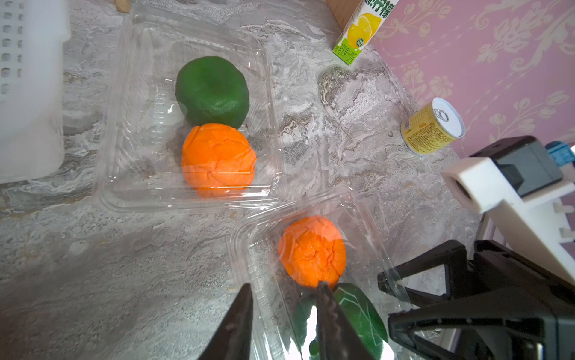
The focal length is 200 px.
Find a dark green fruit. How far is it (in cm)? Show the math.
Position in the image: (212, 94)
Edges: (175, 89), (248, 93)
Size in pixels = √((248 - 175)² + (93 - 89)²) = 73 px
Actual size ≈ 6.9 cm
Distance from the camera = focal length · actual size / size in pixels = 200 · 6.9 / 73 = 18.9 cm
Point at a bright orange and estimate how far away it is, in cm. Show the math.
Position in the image: (218, 155)
Edges: (181, 160), (255, 160)
Size in pixels = 255 - 181 = 74 px
Actual size ≈ 6.1 cm
Distance from the camera = focal length · actual size / size in pixels = 200 · 6.1 / 74 = 16.5 cm
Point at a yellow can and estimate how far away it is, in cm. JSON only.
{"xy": [432, 129], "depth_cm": 33.2}
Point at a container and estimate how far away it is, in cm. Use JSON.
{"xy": [138, 178], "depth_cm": 18.9}
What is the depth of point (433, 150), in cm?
36.0
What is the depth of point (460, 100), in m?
0.449
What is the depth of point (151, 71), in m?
0.232
